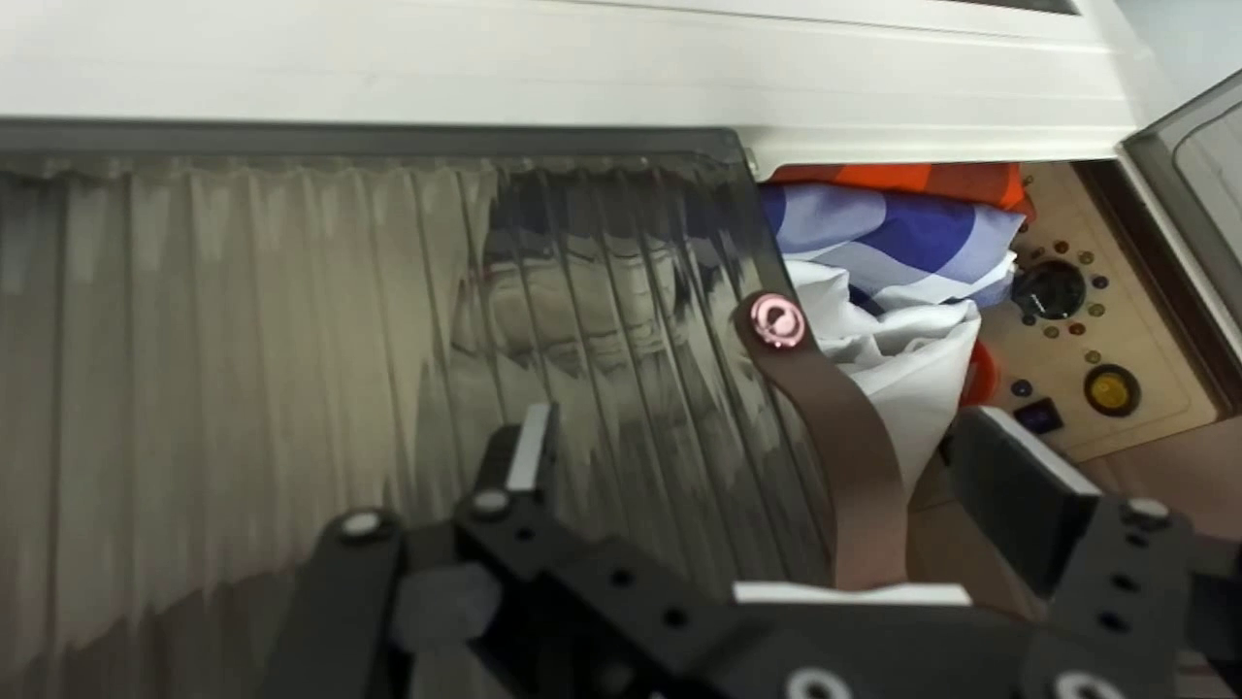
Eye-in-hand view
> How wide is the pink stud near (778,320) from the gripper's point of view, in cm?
1.5 centimeters
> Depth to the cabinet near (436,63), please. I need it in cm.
18.4 centimeters
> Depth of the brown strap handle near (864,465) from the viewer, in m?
0.169 meters
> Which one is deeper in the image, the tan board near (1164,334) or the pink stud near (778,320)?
the tan board
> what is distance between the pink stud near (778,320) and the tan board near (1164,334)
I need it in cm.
20.3 centimeters
